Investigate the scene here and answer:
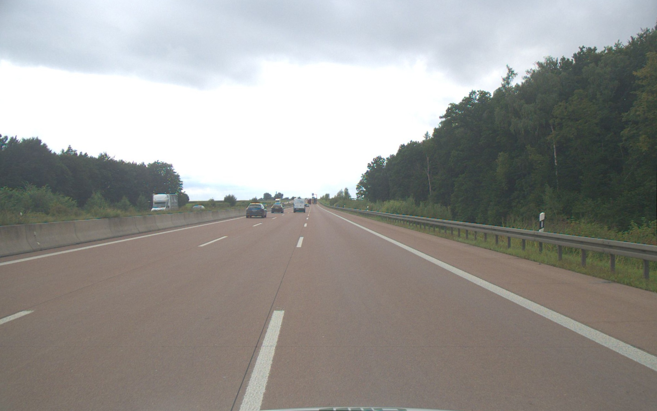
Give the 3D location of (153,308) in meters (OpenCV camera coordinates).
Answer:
(-2.64, 1.48, 8.08)

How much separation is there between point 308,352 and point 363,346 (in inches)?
26.4

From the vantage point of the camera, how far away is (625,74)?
76.7 m

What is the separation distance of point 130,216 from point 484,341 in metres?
23.8

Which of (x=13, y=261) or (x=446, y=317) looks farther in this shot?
(x=13, y=261)

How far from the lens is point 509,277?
1180 cm

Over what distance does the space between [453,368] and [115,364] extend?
3.23 m

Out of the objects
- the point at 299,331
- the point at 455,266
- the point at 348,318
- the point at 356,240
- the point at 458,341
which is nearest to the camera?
the point at 458,341

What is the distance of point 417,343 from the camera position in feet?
20.1

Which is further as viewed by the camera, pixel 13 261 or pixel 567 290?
pixel 13 261

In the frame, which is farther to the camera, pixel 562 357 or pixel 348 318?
pixel 348 318

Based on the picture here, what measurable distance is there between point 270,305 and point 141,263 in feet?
22.4

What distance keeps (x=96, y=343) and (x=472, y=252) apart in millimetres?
13778

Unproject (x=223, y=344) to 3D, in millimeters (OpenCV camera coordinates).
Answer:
(-1202, 1486, 6049)

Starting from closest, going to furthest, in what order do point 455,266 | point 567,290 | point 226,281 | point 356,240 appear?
point 567,290 → point 226,281 → point 455,266 → point 356,240

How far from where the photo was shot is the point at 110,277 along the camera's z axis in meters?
11.4

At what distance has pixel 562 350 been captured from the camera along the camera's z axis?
5.90 meters

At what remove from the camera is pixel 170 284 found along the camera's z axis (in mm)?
10443

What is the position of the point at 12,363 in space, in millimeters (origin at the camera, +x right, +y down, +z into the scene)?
(-3095, 1479, 5326)

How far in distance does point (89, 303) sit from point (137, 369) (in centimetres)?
381

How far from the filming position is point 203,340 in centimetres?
620

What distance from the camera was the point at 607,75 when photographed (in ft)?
262

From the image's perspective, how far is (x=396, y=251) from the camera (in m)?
18.1
